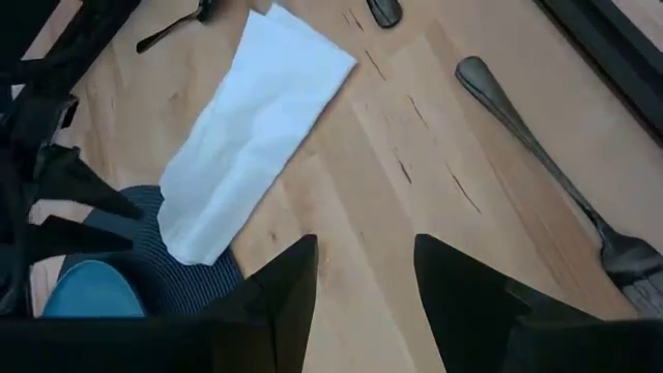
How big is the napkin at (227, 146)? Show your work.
Real size ≈ 24.3 cm
Edge pixels: (162, 240), (310, 28)
Size in the image = √((310 - 162)² + (240 - 28)²) = 259 px
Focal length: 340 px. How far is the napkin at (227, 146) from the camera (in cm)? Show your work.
Distance from the camera = focal length · real size / size in the image = 340 · 24.3 / 259 = 31.9 cm
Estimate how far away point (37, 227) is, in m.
0.275
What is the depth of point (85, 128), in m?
0.490
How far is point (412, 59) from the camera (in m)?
0.253
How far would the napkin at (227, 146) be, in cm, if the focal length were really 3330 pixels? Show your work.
Distance from the camera = focal length · real size / size in the image = 3330 · 24.3 / 259 = 312.4 cm
